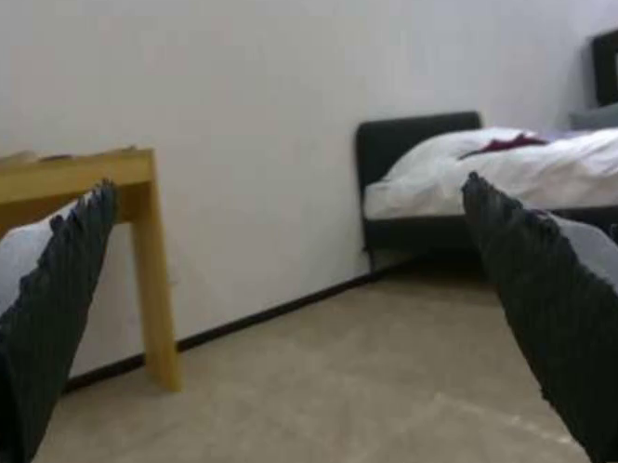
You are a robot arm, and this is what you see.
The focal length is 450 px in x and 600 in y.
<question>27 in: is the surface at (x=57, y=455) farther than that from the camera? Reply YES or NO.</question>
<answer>YES.</answer>
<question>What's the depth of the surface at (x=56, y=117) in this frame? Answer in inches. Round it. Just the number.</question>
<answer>75</answer>
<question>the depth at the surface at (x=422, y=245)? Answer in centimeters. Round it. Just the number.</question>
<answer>275</answer>
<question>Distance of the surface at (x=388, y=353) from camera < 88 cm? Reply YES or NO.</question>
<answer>NO.</answer>
